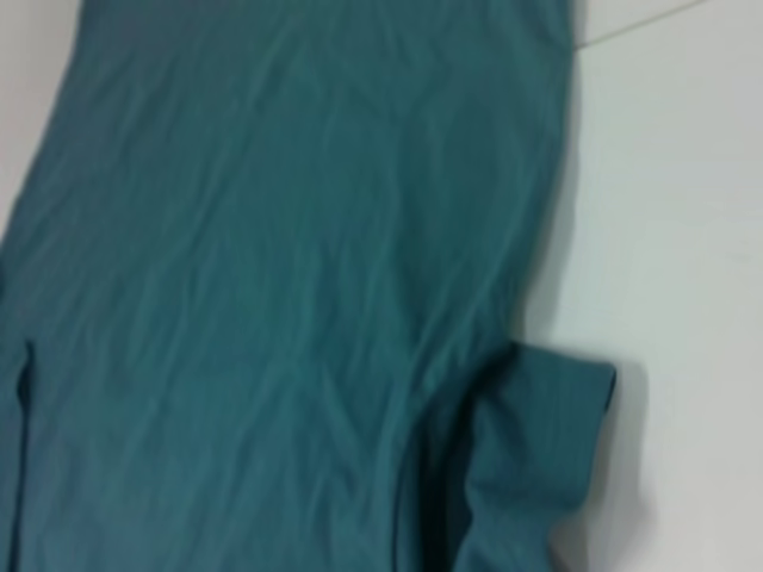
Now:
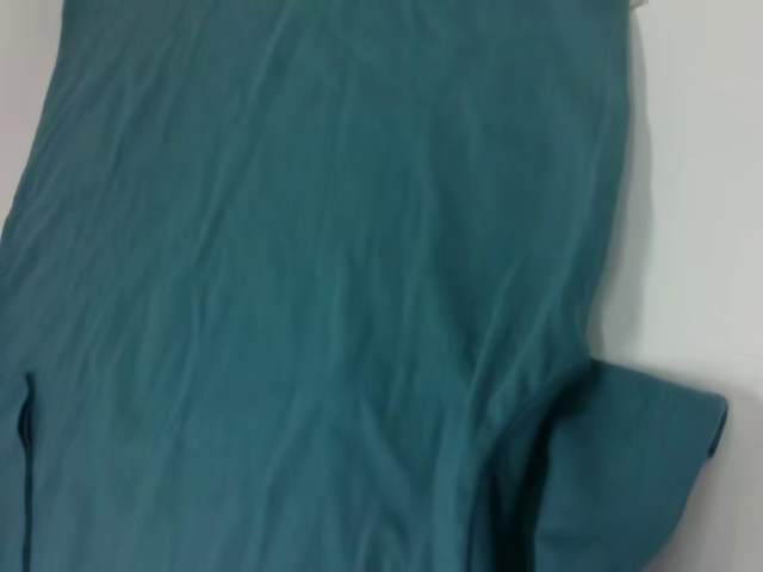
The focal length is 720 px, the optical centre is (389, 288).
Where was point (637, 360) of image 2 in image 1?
[551, 340]
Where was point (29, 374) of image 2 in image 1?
[29, 343]
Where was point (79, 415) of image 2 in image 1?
[74, 378]
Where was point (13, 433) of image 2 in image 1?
[12, 394]
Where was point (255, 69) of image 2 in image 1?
[252, 78]
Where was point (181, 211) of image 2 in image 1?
[178, 201]
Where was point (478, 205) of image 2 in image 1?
[434, 210]
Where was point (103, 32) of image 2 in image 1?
[115, 33]
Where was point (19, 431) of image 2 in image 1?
[18, 393]
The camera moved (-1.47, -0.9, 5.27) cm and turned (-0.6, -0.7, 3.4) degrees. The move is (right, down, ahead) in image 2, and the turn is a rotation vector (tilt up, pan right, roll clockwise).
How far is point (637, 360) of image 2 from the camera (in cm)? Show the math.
Same point in image 1: (551, 340)
Lens distortion: small
With the camera's turn undone = (551, 340) rotated by (0.6, 0.7, -3.4) degrees = (563, 323)
Parallax in x = 563 - 637 = -74 px
Pixels from centre = 563 - 389 = 174 px
Depth = (focal length · move right - pixels from centre · move ahead) / parallax = (720 · (-1.47) - 174 · 5.27) / (-74) = (-1058.4 - 916.98) / (-74) = -1975.38 / (-74) = 26.7 cm
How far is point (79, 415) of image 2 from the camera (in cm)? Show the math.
Same point in image 1: (74, 378)
Lens distortion: small
With the camera's turn undone = (74, 378) rotated by (0.6, 0.7, -3.4) degrees = (90, 388)
Parallax in y = 388 - 415 = -27 px
Pixels from centre = 388 - 288 = 100 px
Depth = (focal length · move down - pixels from centre · move ahead) / parallax = (720 · (-0.9) - 100 · 5.27) / (-27) = (-648 - 527) / (-27) = -1175 / (-27) = 43.5 cm
